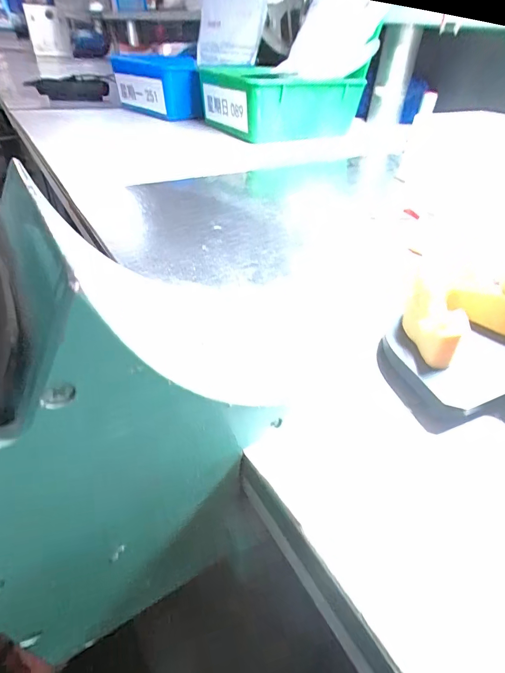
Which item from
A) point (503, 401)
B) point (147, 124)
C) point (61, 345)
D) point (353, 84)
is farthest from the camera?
point (147, 124)

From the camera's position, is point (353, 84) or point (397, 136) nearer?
point (353, 84)

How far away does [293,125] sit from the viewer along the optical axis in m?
0.470

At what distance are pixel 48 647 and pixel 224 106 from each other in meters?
0.531

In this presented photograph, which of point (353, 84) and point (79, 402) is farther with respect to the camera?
point (353, 84)

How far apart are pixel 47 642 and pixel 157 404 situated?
10.1cm

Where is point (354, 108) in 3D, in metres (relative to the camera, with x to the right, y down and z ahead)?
(0.138, -0.308, 0.504)

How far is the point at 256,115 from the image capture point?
433 mm

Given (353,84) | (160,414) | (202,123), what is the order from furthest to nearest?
(202,123) → (353,84) → (160,414)

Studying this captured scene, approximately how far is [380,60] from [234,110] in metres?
0.274

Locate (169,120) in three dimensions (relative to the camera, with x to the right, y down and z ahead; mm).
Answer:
(-122, -319, 553)

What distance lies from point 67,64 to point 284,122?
6.267 feet

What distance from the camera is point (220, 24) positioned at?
635 millimetres

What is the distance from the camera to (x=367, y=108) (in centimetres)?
61.5

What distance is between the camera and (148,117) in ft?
1.898

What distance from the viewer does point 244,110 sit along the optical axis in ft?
1.479

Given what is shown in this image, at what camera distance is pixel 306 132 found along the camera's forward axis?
1.610 feet

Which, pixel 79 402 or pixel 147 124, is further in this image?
pixel 147 124

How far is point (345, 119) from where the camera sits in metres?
0.512

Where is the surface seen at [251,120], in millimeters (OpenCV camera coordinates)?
(-1, -254, 440)

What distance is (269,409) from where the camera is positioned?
0.112m

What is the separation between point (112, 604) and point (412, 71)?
0.709m

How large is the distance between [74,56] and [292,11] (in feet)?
4.711
